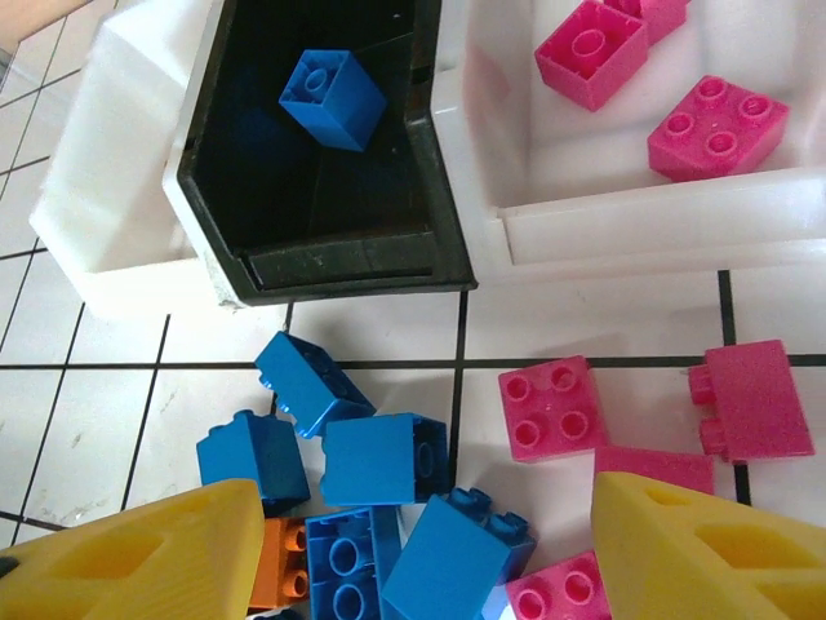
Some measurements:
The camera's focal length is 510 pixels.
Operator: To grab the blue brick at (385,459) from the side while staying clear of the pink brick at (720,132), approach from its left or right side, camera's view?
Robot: left
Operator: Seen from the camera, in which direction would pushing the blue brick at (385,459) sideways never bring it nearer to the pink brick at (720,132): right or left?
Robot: left
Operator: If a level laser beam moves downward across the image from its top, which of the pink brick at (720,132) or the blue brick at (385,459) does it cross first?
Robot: the pink brick
